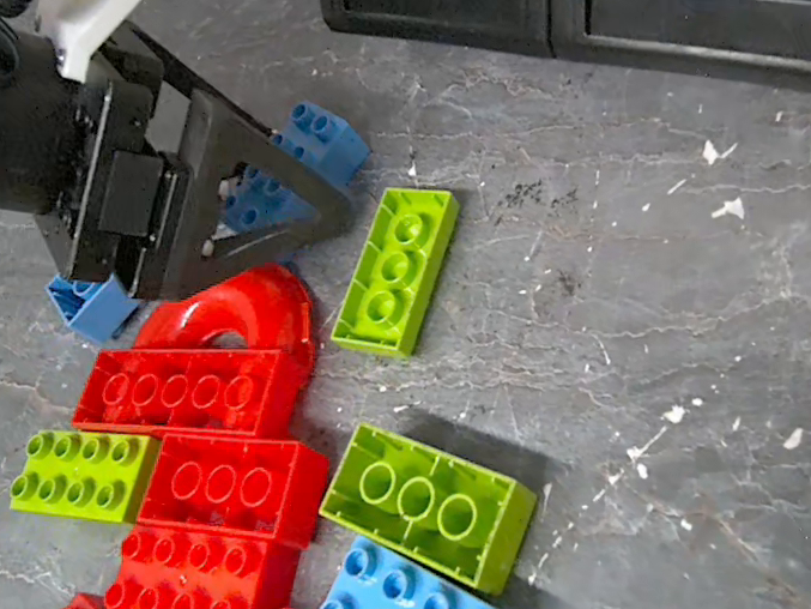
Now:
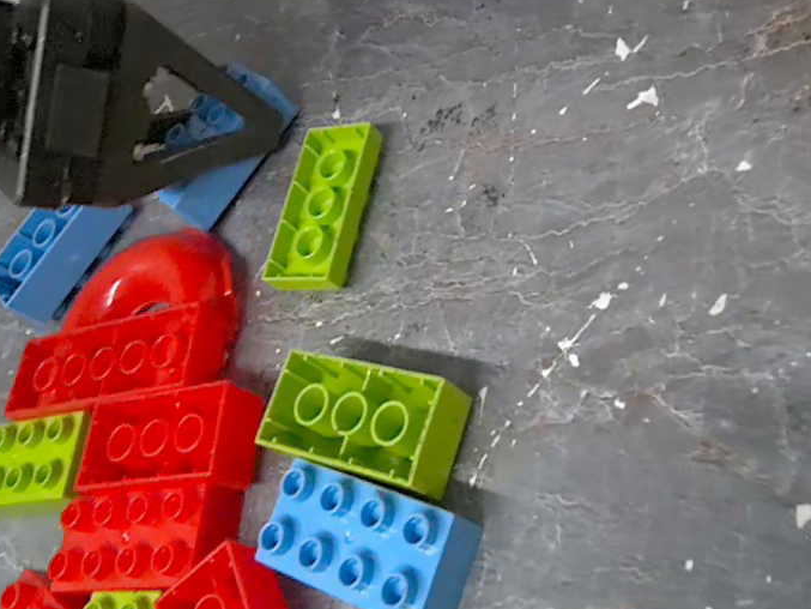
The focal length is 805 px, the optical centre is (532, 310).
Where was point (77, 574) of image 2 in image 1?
[133, 608]
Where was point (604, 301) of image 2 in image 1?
[676, 415]
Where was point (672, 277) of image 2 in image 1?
[748, 402]
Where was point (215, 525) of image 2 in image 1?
[273, 585]
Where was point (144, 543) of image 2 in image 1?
[202, 591]
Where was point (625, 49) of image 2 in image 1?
[714, 153]
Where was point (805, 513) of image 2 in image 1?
out of view
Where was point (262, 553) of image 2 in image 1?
out of view
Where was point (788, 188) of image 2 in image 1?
out of view
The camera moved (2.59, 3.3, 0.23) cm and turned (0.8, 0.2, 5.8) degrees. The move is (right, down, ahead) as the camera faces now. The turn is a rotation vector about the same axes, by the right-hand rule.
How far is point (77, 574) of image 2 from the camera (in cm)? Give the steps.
Same point in image 1: (133, 608)
Lens distortion: small, but non-square pixels can throw off triangulation
Depth by eye: about 28.3 cm
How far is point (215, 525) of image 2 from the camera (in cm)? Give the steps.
Same point in image 1: (273, 585)
Lens distortion: small, but non-square pixels can throw off triangulation
Depth by eye: about 26.9 cm
